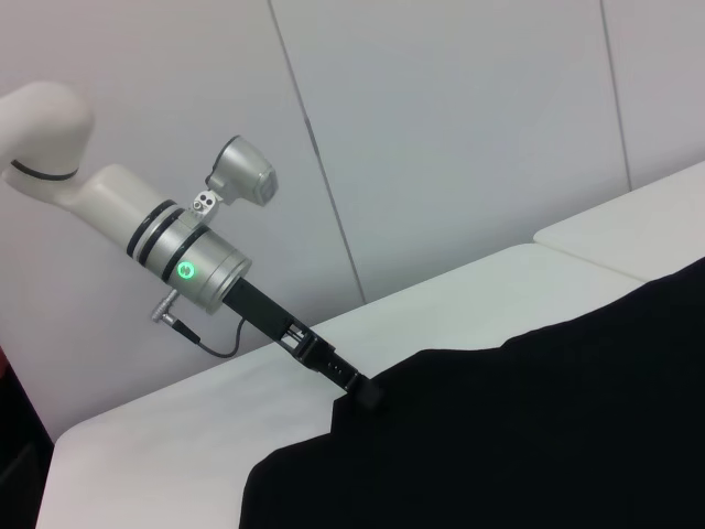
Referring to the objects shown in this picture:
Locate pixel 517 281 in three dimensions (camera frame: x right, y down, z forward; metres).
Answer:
(0.168, 0.016, 0.712)

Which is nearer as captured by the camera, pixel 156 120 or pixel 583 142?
pixel 156 120

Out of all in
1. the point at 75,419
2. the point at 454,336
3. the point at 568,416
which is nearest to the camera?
the point at 568,416

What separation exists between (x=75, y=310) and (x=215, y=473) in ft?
0.99

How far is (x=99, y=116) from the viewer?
70.1 centimetres

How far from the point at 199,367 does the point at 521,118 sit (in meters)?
0.49

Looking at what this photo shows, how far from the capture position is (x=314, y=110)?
0.76m

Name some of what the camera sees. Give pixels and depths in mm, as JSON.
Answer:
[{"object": "pale panelled wall", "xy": [463, 132], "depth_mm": 806}, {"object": "counter", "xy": [199, 423], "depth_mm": 637}]

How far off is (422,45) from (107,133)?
14.12 inches

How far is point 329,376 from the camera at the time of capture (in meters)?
0.53

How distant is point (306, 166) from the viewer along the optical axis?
0.78 meters

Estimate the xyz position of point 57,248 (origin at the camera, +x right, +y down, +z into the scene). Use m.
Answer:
(-0.323, -0.019, 0.721)

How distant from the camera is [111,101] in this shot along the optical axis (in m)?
0.70

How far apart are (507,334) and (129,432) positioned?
0.38 meters

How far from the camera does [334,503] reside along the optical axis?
0.46 meters

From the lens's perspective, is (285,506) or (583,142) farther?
(583,142)

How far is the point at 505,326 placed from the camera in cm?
62.6

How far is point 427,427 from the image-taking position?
50.2cm
